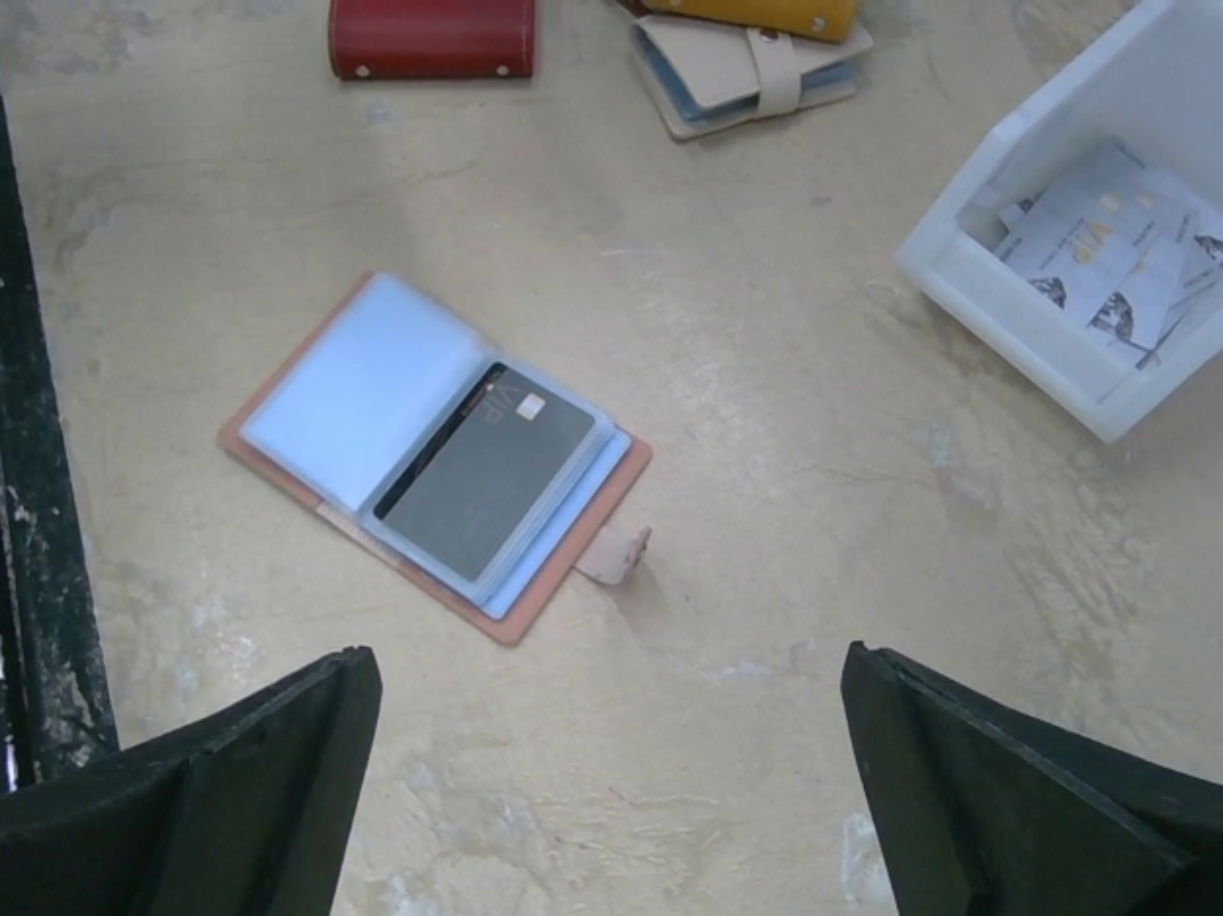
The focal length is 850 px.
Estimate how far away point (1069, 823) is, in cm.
7.4
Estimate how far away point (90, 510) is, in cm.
35.8
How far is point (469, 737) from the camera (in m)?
0.32
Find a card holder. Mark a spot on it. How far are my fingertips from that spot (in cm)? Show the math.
Where the fingertips would meet: pixel (609, 688), depth ≈ 14.6 cm
Card holder: pixel (731, 77), depth ≈ 42.1 cm
Ahead = object depth - fingertip depth = 42.1 - 14.6 = 27.5 cm
Right of the fingertips ≈ 5.7 cm
Down from the fingertips ≈ -23.6 cm
Distance = sqrt(ahead^2 + right^2 + down^2) = sqrt(27.5^2 + 5.7^2 + (-23.6)^2) = 36.7 cm
